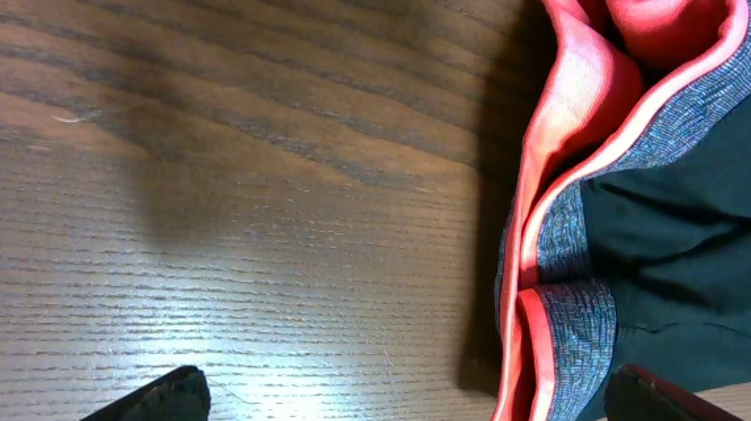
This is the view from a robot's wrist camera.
Should the TCP slide left or right to align with the black fabric near (708,223)? right
Along the approach direction, how far must the gripper still advance to reach the black fabric near (708,223)? In inches, please. Digits only. 5.9
